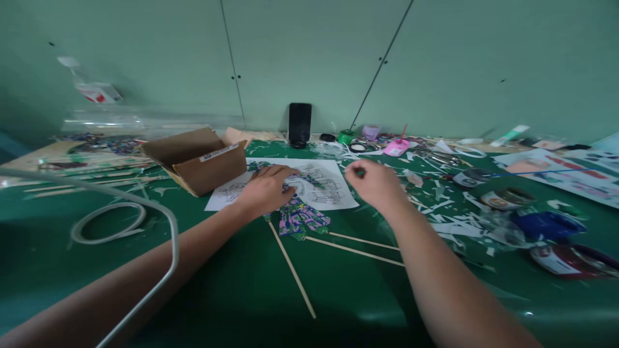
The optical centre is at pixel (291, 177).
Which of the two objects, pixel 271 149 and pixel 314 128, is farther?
pixel 314 128

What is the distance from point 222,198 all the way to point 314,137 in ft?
1.334

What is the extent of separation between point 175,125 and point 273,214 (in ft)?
1.806

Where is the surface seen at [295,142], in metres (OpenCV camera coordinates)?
(0.014, -0.152, 0.514)

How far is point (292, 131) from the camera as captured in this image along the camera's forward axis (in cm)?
51.3

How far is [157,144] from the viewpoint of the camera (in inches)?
11.02

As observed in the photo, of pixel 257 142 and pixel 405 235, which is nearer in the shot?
pixel 405 235

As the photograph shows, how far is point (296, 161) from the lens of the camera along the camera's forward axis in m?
0.435

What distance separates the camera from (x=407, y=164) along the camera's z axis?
472 millimetres

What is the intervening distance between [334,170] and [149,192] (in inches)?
16.49

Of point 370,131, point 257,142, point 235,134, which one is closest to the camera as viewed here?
point 235,134

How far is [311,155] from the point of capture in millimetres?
468

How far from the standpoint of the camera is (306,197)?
1.093 ft

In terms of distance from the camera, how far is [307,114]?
1.671 ft

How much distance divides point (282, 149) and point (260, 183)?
0.260 metres

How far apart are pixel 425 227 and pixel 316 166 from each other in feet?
0.903

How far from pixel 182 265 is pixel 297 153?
39.8cm

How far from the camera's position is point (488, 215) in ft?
1.092

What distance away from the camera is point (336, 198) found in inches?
13.24

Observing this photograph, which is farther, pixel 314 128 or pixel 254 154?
pixel 314 128

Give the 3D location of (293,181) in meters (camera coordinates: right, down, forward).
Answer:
(0.006, 0.013, 0.369)

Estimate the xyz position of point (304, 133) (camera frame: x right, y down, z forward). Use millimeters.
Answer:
(42, -190, 519)

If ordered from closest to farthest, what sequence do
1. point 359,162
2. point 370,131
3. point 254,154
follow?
point 359,162
point 254,154
point 370,131
